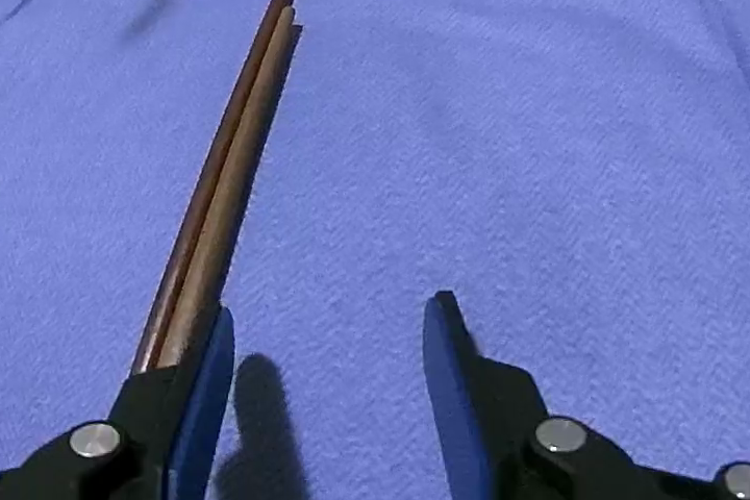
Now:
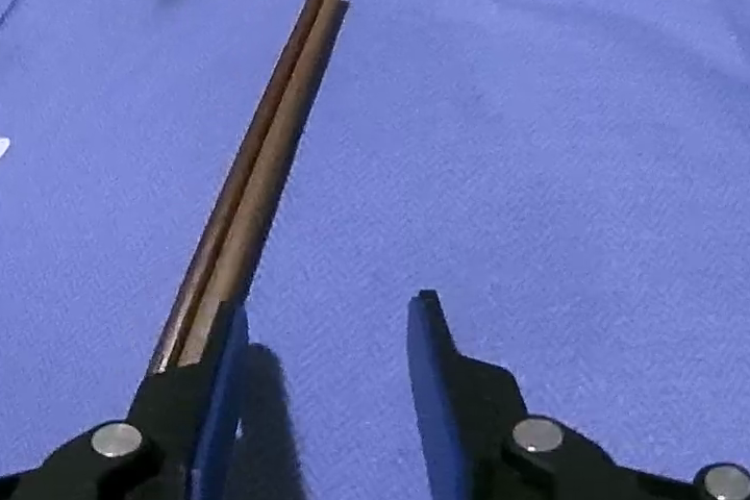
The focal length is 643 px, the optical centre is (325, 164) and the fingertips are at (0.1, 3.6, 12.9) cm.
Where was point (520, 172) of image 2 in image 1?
[485, 184]
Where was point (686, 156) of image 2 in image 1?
[658, 155]
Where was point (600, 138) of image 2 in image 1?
[567, 142]
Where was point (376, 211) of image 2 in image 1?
[340, 234]
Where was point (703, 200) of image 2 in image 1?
[677, 200]
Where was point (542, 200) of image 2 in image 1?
[508, 212]
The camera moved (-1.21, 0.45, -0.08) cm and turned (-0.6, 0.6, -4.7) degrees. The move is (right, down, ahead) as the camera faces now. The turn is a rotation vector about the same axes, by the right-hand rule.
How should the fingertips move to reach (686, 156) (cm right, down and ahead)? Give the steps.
Match in image 1: (658, 155)
Lens distortion: too large to triangulate
Depth ≈ 14.4 cm
Right of the camera ≈ 9.1 cm
Down from the camera ≈ -0.2 cm
Offset = (right, down, depth) − fingertips = (9.1, -0.2, 14.4) − (0.1, 3.6, 12.9) = (9.0, -3.8, 1.5) cm
If I closed now, would that point be between the fingertips? no
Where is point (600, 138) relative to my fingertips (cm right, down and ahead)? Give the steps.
Match in image 1: (567, 142)
Lens distortion: too large to triangulate
Depth ≈ 15.3 cm
Right of the camera ≈ 7.0 cm
Down from the camera ≈ -0.7 cm
Offset = (right, down, depth) − fingertips = (7.0, -0.7, 15.3) − (0.1, 3.6, 12.9) = (6.9, -4.3, 2.4) cm
If I closed now, would that point be between the fingertips? no
